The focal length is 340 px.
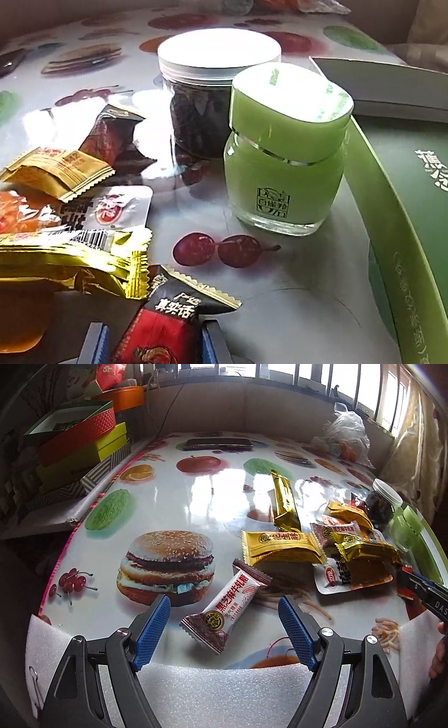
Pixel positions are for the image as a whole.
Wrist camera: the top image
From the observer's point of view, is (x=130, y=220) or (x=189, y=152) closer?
(x=130, y=220)

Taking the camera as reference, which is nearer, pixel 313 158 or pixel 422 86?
pixel 313 158

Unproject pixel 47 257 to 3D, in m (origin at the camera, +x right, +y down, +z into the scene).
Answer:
(-0.067, 0.028, 0.116)

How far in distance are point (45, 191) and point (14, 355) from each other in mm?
86

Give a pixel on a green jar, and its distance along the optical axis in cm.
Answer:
(285,165), 13.2 cm

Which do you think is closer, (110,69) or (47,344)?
(47,344)

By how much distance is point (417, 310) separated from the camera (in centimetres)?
10.8

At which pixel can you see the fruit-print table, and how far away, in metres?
[313,288], 0.139 metres

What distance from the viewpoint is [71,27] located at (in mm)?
485

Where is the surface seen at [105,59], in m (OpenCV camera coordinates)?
(-0.120, -0.137, 0.341)

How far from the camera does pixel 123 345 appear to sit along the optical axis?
0.107 m

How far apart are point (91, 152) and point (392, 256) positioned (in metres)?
0.167

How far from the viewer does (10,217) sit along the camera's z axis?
158 mm

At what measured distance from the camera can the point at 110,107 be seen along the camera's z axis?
0.707ft

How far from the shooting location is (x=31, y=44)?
0.438 meters

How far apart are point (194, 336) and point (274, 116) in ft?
0.271

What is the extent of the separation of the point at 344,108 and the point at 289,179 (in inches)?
1.47

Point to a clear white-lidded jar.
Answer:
(208, 88)

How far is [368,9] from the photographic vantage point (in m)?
0.598

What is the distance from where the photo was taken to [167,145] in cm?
21.3
